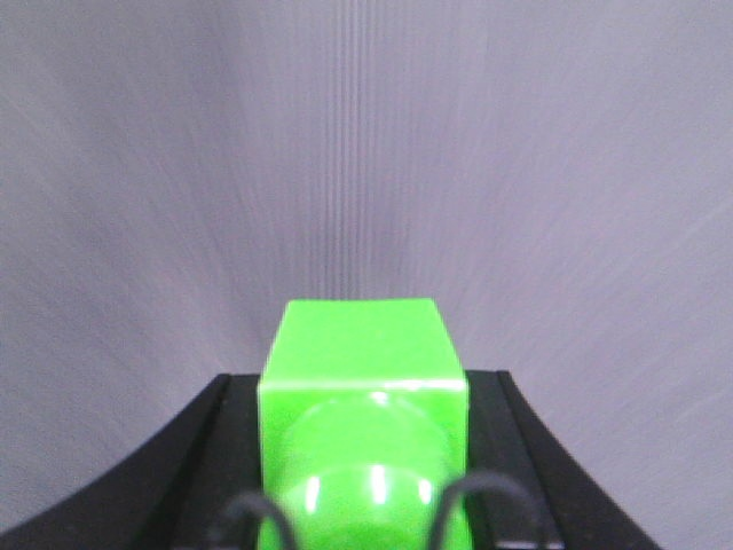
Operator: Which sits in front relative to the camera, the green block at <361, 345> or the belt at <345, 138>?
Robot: The green block.
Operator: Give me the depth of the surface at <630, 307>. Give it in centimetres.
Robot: 19.3 centimetres.
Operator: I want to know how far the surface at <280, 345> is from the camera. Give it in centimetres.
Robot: 10.0 centimetres.
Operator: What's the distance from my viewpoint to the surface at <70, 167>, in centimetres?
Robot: 18.9 centimetres.
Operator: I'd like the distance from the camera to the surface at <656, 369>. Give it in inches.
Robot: 7.4 inches.
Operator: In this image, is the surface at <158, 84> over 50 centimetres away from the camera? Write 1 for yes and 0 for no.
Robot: 0
